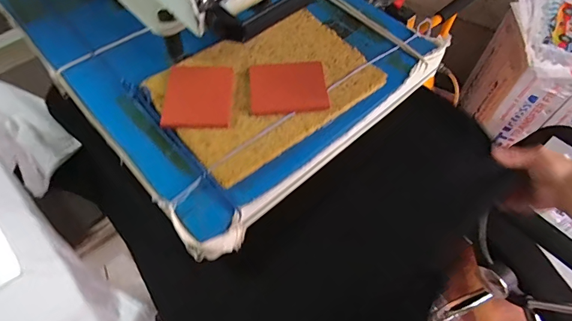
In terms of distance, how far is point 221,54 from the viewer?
499mm

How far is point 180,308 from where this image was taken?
44.5cm

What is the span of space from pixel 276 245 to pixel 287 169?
0.104 m

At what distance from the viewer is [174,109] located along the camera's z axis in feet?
1.482

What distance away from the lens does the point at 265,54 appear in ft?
1.659

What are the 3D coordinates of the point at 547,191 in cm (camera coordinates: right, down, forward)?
(34.7, 4.2, 52.0)

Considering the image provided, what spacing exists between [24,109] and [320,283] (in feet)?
1.977

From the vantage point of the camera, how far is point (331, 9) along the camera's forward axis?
22.28 inches

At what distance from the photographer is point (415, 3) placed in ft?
5.433

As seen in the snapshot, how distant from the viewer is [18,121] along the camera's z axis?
2.259 feet

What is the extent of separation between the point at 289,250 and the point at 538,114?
3.587 ft

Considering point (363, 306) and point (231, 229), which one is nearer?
point (231, 229)

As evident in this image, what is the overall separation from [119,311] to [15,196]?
226mm

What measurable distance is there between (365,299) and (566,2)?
122.5 centimetres

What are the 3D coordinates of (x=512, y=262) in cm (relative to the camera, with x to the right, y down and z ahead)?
(50.3, 22.6, 87.0)

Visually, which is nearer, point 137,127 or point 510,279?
point 137,127

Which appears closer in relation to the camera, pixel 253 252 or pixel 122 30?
pixel 253 252

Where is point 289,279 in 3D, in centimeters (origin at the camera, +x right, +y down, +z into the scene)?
(0.5, 14.4, 47.4)

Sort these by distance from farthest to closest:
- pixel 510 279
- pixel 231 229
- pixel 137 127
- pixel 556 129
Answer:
pixel 556 129, pixel 510 279, pixel 137 127, pixel 231 229

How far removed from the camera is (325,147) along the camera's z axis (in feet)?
1.489

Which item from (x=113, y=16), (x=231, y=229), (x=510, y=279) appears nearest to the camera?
(x=231, y=229)

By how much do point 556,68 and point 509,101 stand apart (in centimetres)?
18.7

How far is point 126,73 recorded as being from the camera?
49.5 centimetres
